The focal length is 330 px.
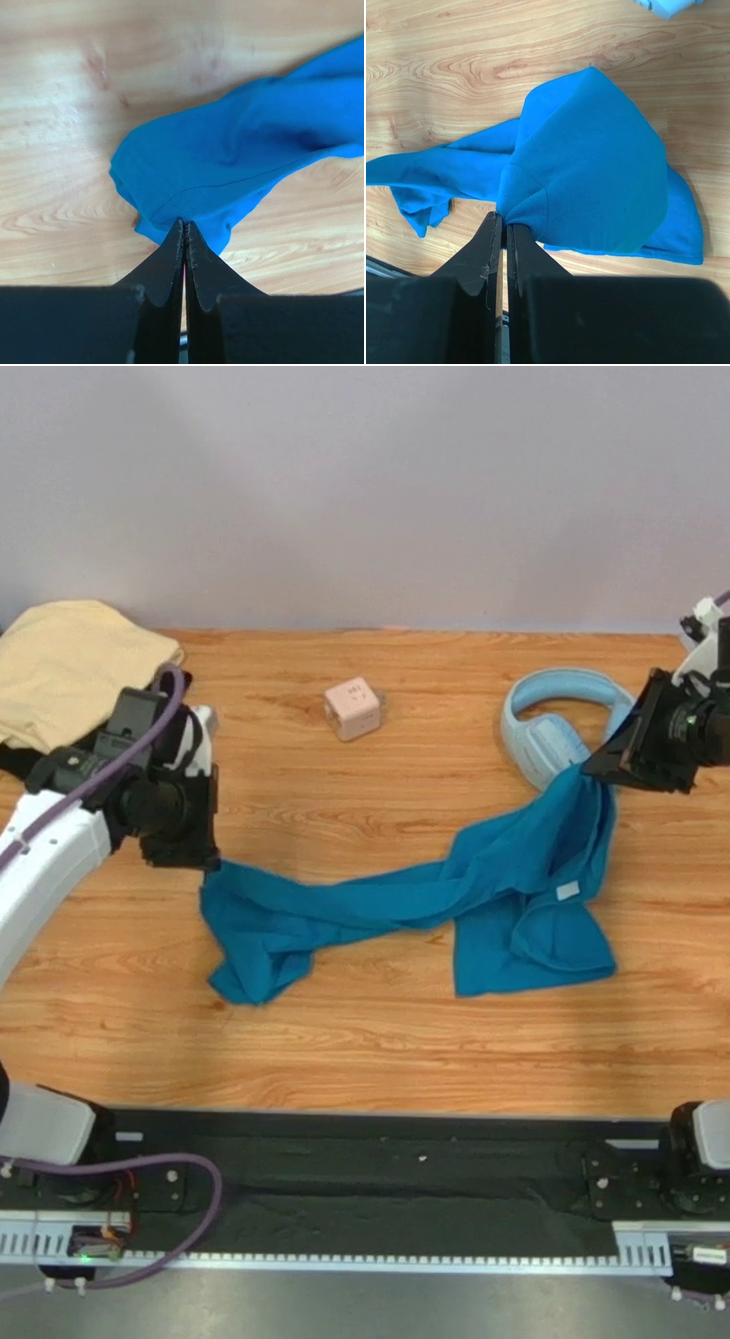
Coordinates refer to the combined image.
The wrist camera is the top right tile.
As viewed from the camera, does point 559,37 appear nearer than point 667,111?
No

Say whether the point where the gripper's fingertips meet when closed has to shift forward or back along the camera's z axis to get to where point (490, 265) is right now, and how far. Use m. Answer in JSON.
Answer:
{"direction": "back", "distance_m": 0.063}

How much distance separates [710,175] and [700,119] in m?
0.055

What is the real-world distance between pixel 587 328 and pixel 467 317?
2.1 centimetres

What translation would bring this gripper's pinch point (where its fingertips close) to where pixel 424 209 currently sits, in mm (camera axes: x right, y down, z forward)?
(-179, 27, 355)

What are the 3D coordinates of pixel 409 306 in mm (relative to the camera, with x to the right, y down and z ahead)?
(-14, 12, 31)

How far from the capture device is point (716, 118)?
316mm

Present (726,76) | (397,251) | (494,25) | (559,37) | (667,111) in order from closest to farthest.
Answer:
(726,76) → (667,111) → (559,37) → (494,25) → (397,251)

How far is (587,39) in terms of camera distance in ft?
1.147

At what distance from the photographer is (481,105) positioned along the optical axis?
17.16 inches

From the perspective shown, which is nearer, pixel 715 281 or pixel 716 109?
pixel 716 109

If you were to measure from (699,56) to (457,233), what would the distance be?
40.8 cm

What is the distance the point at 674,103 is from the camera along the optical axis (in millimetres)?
328

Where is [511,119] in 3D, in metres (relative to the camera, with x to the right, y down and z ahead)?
(-0.047, -0.079, 0.413)

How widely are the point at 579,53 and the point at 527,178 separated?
255mm

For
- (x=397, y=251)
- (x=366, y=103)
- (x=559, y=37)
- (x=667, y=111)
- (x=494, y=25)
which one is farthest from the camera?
(x=397, y=251)

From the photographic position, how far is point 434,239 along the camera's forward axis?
0.561 m

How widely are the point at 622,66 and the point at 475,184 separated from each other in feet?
0.764

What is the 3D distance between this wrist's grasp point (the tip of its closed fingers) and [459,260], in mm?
61

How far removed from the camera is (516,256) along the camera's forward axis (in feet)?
0.303

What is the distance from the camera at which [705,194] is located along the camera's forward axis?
1.104 feet

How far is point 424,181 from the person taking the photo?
1.456 ft

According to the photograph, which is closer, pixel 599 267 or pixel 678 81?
pixel 678 81

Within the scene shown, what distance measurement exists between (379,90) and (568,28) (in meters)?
0.359

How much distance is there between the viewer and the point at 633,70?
337 millimetres

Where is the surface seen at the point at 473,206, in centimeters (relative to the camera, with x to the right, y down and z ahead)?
(-11.5, 3.8, 49.2)

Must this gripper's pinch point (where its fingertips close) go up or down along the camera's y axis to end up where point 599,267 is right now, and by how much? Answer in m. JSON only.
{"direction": "down", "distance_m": 0.090}
